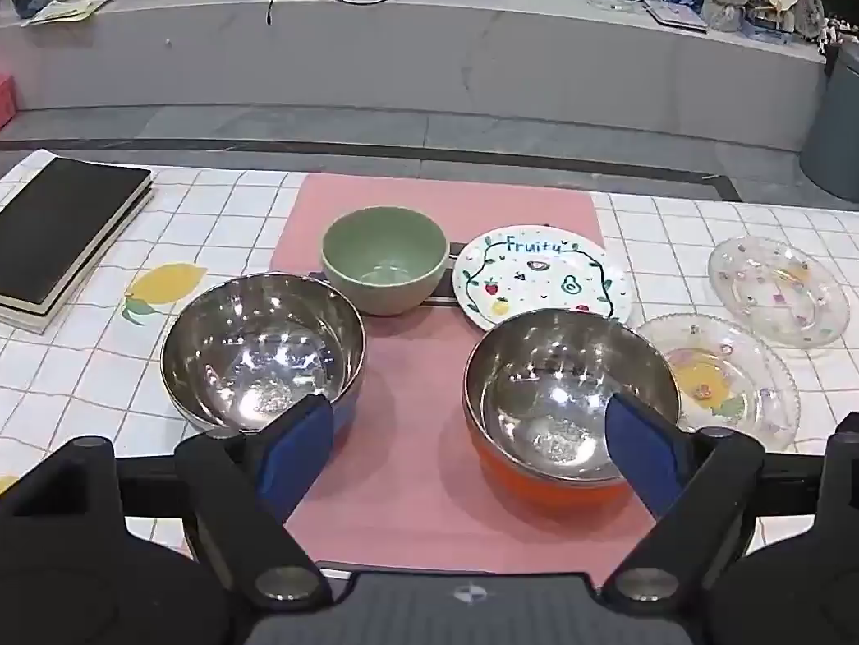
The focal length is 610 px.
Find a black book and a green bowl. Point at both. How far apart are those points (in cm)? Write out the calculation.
Black book: pixel (34, 246), depth ≈ 45.5 cm
Green bowl: pixel (385, 256), depth ≈ 48.9 cm
Difference across the image ≈ 32.5 cm
Depth difference = 48.9 - 45.5 = 3.4 cm
Straight-line distance = sqrt(difference across the image^2 + depth difference^2) = sqrt(32.5^2 + 3.4^2) = 32.7 cm
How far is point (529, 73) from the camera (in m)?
1.52
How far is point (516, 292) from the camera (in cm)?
48.8
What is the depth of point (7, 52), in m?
1.42
